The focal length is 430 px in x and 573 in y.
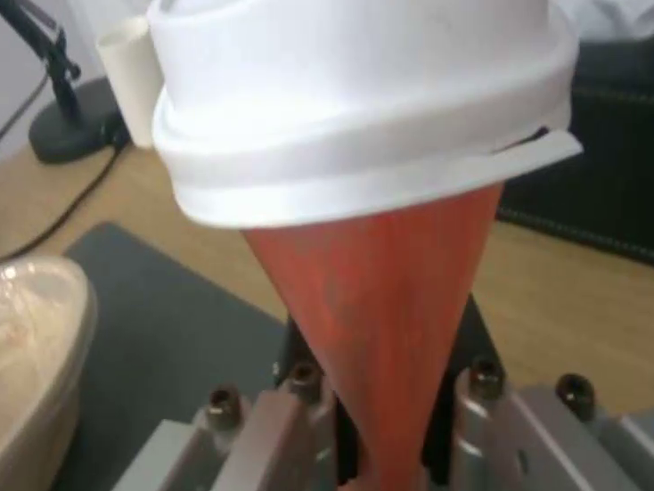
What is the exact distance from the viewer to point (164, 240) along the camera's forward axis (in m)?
0.40

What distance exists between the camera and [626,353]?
0.24 m

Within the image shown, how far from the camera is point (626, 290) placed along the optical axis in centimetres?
27.1

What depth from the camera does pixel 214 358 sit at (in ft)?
0.98

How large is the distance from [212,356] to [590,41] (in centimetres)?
30.0

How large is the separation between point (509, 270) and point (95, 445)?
0.29 m

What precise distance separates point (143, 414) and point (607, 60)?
1.110 ft

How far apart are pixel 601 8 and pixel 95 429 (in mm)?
387

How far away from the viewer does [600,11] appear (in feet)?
0.90

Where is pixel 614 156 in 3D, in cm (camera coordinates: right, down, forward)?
(17.9, -4.2, 26.2)

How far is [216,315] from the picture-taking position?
324 mm

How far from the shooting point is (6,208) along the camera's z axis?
49.5cm

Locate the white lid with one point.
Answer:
(355, 89)

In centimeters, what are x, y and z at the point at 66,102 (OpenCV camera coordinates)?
(-34.5, -14.3, 57.7)

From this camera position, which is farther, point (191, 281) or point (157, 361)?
point (191, 281)

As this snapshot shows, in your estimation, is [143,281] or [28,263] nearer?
[28,263]

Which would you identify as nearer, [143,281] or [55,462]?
[55,462]

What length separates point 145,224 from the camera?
421mm
